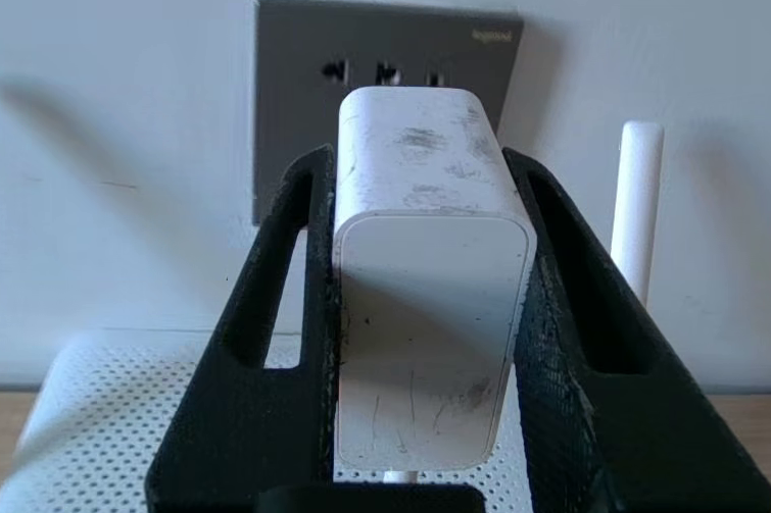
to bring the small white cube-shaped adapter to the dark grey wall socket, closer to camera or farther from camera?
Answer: Farther
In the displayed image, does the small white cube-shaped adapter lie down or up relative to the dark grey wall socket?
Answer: Down
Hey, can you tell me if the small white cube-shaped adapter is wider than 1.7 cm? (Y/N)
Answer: Y
